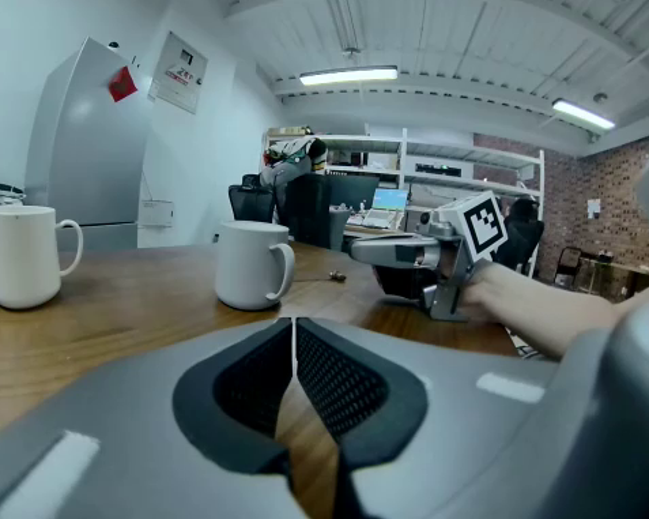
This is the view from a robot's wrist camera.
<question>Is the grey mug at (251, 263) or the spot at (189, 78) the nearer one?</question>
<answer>the grey mug at (251, 263)</answer>
